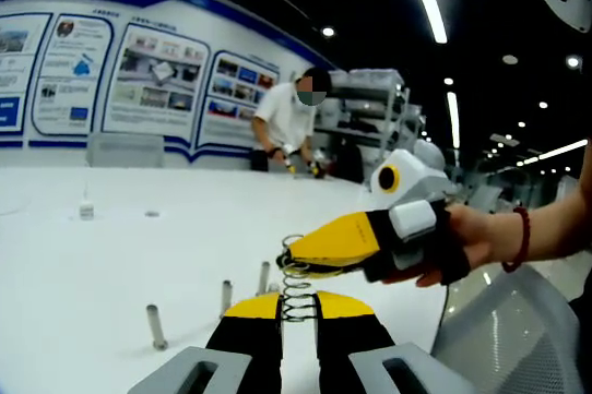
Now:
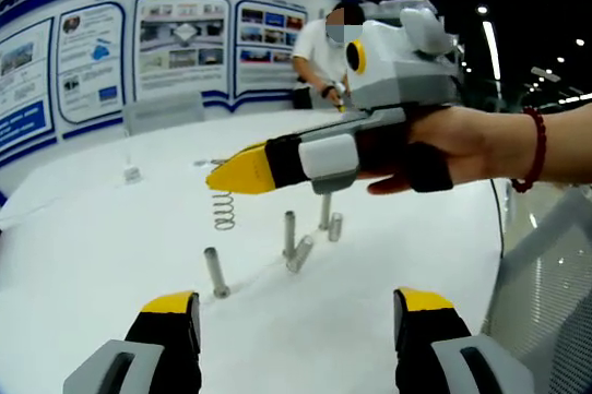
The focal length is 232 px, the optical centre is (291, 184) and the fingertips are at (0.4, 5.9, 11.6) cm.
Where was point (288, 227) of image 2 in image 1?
[226, 295]
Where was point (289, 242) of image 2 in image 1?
[225, 308]
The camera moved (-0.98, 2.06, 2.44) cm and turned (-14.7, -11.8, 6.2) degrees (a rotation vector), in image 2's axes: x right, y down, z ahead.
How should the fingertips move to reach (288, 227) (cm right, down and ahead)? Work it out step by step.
Match in image 1: (226, 295)
Lens distortion: too large to triangulate
Depth by eye ≈ 24.5 cm
Right of the camera = (x − centre x) × depth / focal length = (288 − 291) × 24.5 / 232 = -0.3 cm
Down from the camera = (y − centre y) × depth / focal length = (227 − 184) × 24.5 / 232 = 4.5 cm
Offset = (right, down, depth) − fingertips = (-0.3, 4.5, 24.5) − (0.4, 5.9, 11.6) = (-0.7, -1.4, 12.9) cm
Between the fingers? no
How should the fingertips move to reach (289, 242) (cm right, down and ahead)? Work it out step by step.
Match in image 1: (225, 308)
Lens distortion: too large to triangulate
Depth by eye ≈ 25.5 cm
Right of the camera ≈ -0.2 cm
Down from the camera ≈ 6.6 cm
Offset = (right, down, depth) − fingertips = (-0.2, 6.6, 25.5) − (0.4, 5.9, 11.6) = (-0.6, 0.7, 13.9) cm
Between the fingers? no
